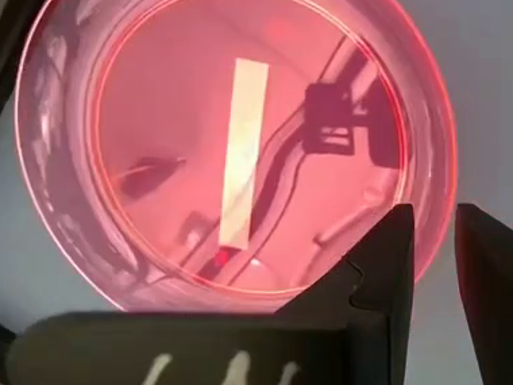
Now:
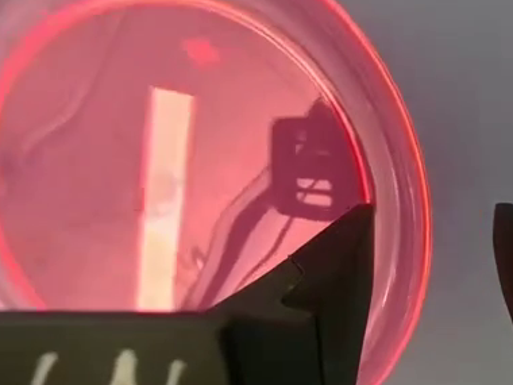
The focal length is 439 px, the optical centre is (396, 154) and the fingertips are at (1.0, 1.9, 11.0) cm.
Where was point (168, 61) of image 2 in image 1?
[249, 36]
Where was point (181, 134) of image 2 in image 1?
[259, 97]
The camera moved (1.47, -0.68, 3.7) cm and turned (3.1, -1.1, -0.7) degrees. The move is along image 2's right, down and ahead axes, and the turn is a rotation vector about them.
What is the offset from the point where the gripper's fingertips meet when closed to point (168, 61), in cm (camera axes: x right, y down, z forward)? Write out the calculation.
Same point in image 1: (249, 36)
Lens distortion: small
With the camera's turn undone = (249, 36) rotated by (-3.1, 1.1, 0.7) degrees = (261, 60)
Disparity in x = 261 - 168 = 93 px
Pixels from centre = 261 - 396 = -135 px
Depth = (focal length * move right - pixels from centre * move ahead) / disparity = (439 * 1.47 - (-135) * 3.7) / 93 = (645.33 - (-499.5)) / 93 = 1144.83 / 93 = 12.3 cm
Right of the camera = (x - centre x) * depth / focal length = (168 - 396) * 12.3 / 439 = -6.4 cm
Down from the camera = (y - centre y) * depth / focal length = (61 - 154) * 12.3 / 439 = -2.6 cm
Offset = (right, down, depth) - fingertips = (-6.4, -2.6, 12.3) - (1.0, 1.9, 11.0) = (-7.4, -4.5, 1.3) cm
If I closed now, would that point be between the fingertips? no
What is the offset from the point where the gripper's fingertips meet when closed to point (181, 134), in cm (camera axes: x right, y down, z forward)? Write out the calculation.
Same point in image 1: (259, 97)
Lens distortion: small
With the camera's turn undone = (259, 97) rotated by (-3.1, 1.1, 0.7) degrees = (269, 120)
Disparity in x = 269 - 181 = 88 px
Pixels from centre = 269 - 396 = -127 px
Depth = (focal length * move right - pixels from centre * move ahead) / disparity = (439 * 1.47 - (-127) * 3.7) / 88 = (645.33 - (-469.9)) / 88 = 1115.23 / 88 = 12.7 cm
Right of the camera = (x - centre x) * depth / focal length = (181 - 396) * 12.7 / 439 = -6.2 cm
Down from the camera = (y - centre y) * depth / focal length = (134 - 154) * 12.7 / 439 = -0.6 cm
Offset = (right, down, depth) - fingertips = (-6.2, -0.6, 12.7) - (1.0, 1.9, 11.0) = (-7.2, -2.5, 1.7) cm
If I closed now, would that point be between the fingertips? no
